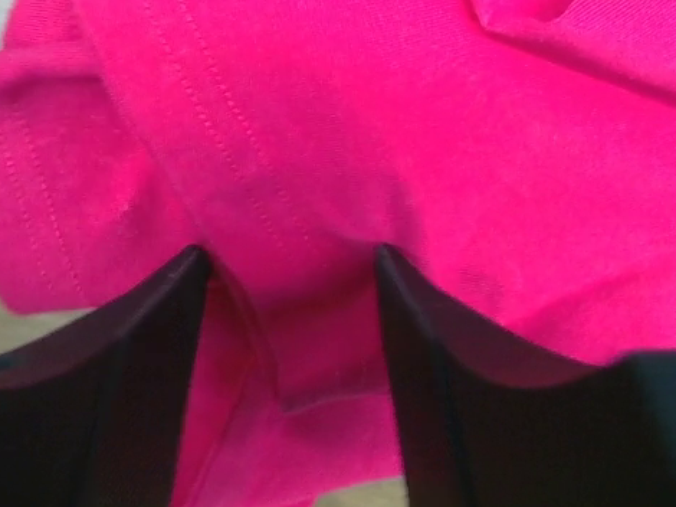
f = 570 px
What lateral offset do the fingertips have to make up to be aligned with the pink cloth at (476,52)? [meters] It's 0.043 meters right.
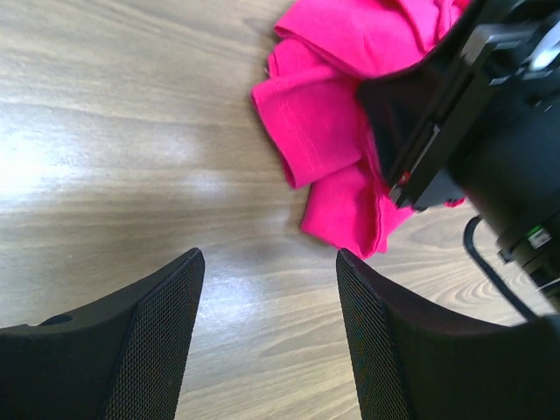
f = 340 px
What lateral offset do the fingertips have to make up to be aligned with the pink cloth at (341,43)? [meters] It's 0.043 meters right.
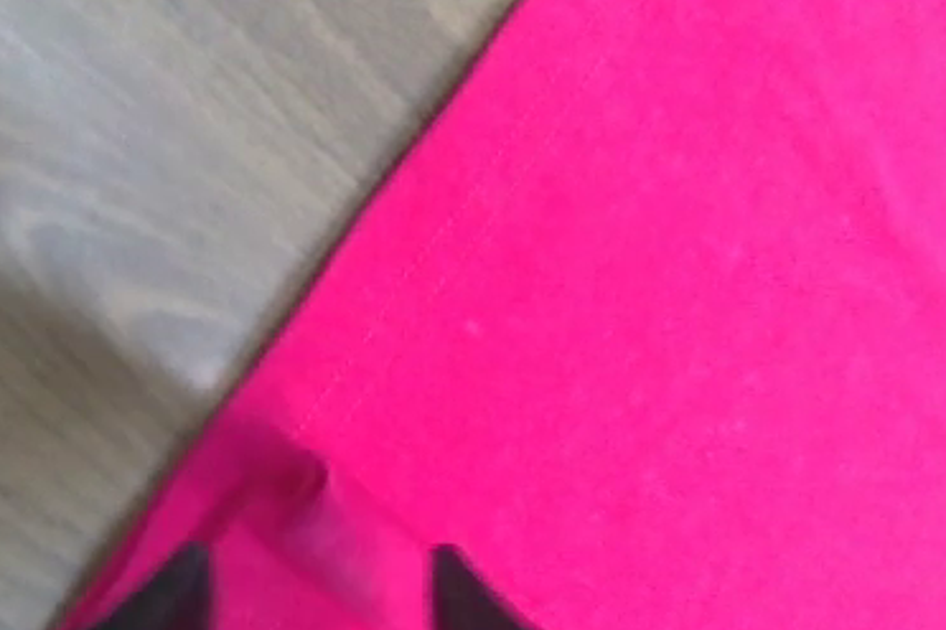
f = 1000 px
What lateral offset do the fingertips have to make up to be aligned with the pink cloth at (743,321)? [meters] It's 0.095 meters right.
